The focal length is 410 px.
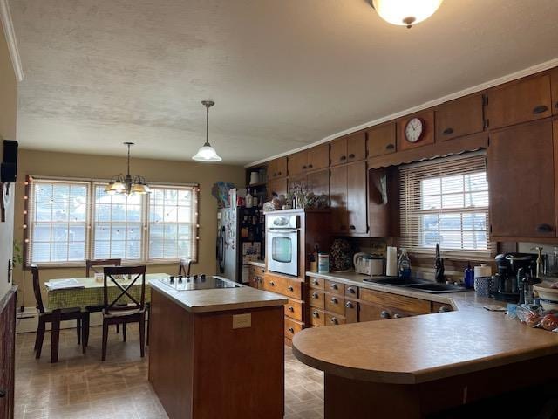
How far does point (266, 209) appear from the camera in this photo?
5.46 meters

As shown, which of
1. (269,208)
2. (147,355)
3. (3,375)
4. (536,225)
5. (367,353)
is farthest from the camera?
(269,208)

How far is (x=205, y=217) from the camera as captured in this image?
264 inches

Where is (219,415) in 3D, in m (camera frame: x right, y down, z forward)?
(-0.36, 1.24, 2.48)

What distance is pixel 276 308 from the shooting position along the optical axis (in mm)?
2686

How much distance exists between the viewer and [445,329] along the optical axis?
1.87 meters

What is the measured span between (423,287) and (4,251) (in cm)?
313

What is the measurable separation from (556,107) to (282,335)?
2.27m

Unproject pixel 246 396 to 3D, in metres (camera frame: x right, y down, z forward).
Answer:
(-0.20, 1.17, 2.56)

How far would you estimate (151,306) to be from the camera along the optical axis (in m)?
3.57

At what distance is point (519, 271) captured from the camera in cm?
249

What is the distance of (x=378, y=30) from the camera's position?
221cm

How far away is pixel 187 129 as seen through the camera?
14.5 feet

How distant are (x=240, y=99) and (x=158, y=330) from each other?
78.1 inches

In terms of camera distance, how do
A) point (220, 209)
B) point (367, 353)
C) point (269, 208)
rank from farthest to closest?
point (220, 209) → point (269, 208) → point (367, 353)

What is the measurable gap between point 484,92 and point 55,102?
11.4 ft

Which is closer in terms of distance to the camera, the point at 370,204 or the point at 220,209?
the point at 370,204

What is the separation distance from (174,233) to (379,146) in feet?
12.2

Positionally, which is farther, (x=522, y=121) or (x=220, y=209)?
(x=220, y=209)

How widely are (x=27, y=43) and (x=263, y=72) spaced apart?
4.65 ft

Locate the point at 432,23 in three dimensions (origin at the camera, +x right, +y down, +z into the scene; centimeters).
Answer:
(80, -97, 213)

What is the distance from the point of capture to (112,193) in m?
5.52

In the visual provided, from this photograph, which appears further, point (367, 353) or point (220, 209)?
point (220, 209)
